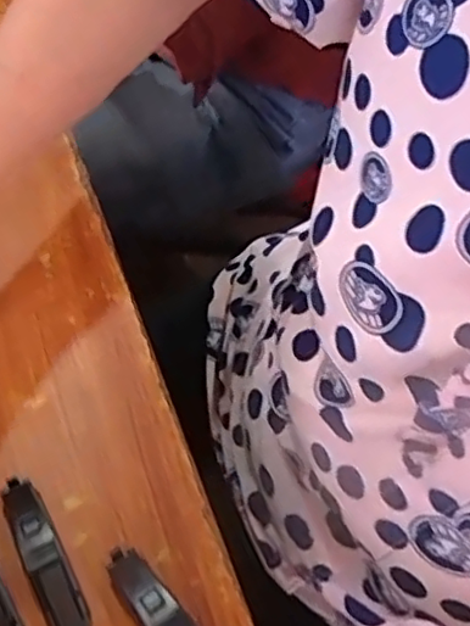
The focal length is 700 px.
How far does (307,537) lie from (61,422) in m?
0.144

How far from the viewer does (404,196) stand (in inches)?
10.49

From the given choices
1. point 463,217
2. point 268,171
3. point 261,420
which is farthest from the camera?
point 268,171

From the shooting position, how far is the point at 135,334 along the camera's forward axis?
0.395 metres

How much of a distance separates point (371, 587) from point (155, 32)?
301 millimetres

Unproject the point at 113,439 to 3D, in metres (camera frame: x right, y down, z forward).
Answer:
(-0.065, 0.065, 0.367)

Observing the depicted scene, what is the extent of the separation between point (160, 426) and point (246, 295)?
0.551 feet

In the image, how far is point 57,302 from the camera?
39.9 centimetres

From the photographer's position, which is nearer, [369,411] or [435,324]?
[435,324]

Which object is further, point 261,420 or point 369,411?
point 261,420

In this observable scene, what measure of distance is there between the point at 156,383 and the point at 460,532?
0.160 metres

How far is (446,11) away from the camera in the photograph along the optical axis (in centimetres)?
23.3

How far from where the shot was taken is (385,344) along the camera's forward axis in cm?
28.6

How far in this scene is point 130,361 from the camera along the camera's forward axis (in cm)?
38.7

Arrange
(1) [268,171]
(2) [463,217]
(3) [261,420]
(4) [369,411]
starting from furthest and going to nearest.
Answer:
(1) [268,171] > (3) [261,420] > (4) [369,411] > (2) [463,217]

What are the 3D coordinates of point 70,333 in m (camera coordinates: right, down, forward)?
(-0.095, 0.011, 0.390)

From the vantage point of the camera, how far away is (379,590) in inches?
14.58

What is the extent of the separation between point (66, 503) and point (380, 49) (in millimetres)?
248

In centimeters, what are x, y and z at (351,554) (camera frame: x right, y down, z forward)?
(5.4, 11.9, 38.0)

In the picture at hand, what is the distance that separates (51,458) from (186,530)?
76mm

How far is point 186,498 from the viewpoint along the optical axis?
35.7cm

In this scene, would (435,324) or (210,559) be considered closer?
(435,324)

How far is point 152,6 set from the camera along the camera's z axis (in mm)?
339
